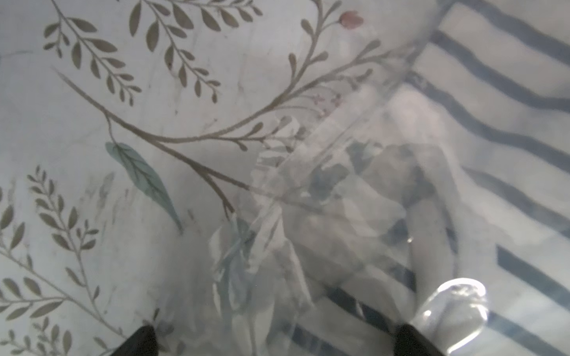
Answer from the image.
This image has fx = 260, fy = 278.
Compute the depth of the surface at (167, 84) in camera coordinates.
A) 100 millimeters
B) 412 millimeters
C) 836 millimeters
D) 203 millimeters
A
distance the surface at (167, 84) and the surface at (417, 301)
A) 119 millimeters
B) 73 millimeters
A
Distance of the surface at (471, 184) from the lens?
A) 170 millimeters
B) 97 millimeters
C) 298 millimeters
B
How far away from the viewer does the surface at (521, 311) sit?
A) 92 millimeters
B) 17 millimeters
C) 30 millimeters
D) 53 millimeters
A
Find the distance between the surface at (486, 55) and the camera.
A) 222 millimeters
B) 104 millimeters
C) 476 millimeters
B
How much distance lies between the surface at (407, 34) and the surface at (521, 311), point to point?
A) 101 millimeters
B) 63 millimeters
A
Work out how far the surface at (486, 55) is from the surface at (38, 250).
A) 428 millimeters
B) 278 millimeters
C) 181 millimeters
C
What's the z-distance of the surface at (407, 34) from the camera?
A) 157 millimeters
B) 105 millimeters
B
